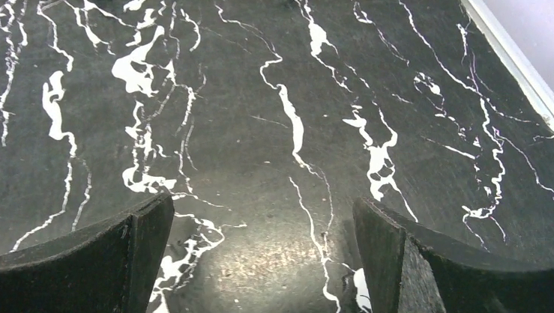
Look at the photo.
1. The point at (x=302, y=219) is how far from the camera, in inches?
The depth is 6.9in.
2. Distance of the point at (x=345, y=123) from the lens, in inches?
Roughly 7.8in.
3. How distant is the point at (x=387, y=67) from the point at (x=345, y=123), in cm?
5.3cm
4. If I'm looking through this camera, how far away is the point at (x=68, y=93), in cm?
Its depth is about 20.9cm.
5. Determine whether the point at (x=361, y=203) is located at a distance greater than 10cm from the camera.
yes
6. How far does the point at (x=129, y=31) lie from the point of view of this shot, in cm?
Looks like 23.0cm.
